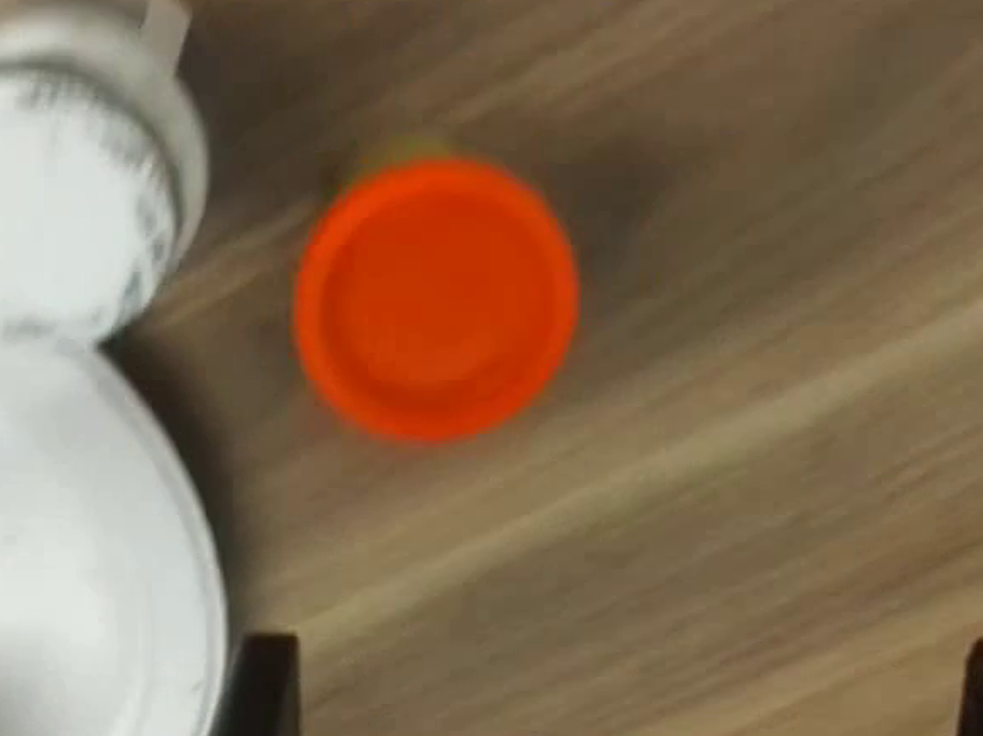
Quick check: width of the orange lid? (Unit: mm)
50mm
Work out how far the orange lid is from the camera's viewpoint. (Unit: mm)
221mm
